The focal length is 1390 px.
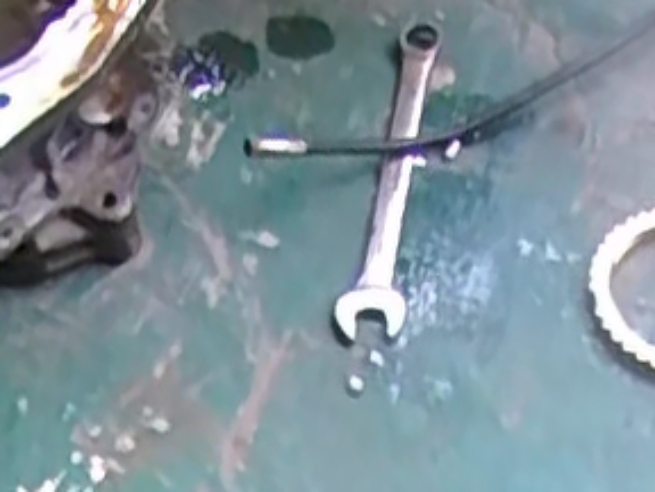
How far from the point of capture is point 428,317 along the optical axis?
22.21 inches

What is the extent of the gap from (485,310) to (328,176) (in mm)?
87

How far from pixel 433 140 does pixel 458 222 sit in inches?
1.52

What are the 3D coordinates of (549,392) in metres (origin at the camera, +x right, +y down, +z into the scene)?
(0.086, 0.057, 0.553)

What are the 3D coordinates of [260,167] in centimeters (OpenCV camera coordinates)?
(-2.9, -3.4, 59.7)

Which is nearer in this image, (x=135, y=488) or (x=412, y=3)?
(x=135, y=488)

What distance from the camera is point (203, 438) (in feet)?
1.772

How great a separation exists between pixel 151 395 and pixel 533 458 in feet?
0.486

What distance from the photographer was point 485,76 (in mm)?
620

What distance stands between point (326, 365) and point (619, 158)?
0.164 m

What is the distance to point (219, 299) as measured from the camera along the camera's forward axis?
22.61 inches

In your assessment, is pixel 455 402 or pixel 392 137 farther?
pixel 392 137

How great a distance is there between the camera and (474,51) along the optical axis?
62.7 cm

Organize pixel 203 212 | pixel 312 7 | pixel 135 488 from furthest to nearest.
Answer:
pixel 312 7 → pixel 203 212 → pixel 135 488

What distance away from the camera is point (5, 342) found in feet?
1.849

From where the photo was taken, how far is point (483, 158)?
0.607 metres

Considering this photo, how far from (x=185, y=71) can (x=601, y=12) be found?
0.194 meters

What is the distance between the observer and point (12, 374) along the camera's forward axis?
0.554m

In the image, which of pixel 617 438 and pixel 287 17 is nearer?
pixel 617 438

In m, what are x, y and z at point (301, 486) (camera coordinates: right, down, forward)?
(-0.010, 0.088, 0.523)

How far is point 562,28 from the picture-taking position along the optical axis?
635mm

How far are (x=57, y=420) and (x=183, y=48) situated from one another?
0.195 metres

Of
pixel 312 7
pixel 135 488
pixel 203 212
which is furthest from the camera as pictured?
pixel 312 7
